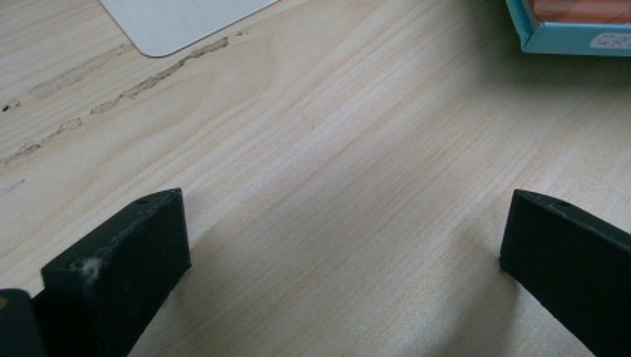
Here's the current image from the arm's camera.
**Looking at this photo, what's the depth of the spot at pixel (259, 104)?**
4.8in

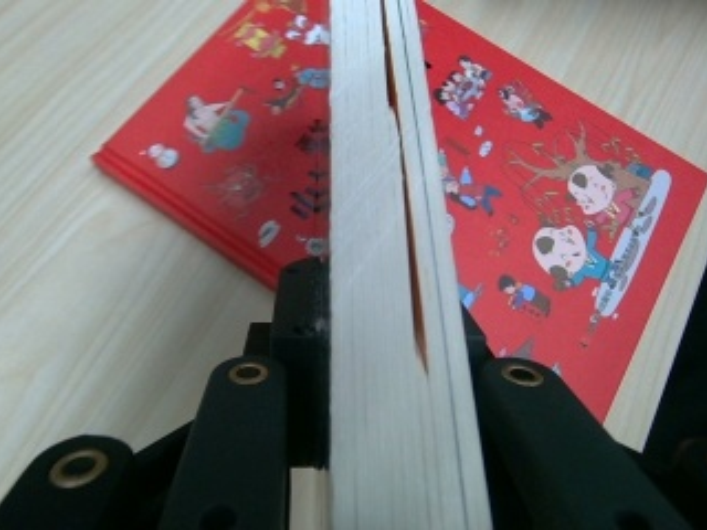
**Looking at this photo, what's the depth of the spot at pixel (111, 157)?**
8.1in

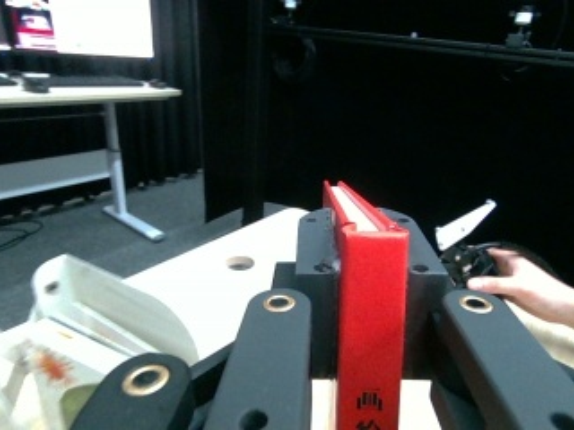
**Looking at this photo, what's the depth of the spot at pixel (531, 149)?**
48.2in

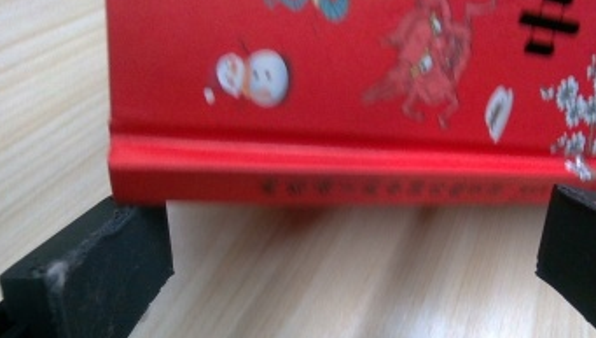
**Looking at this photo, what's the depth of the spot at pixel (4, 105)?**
6.6in

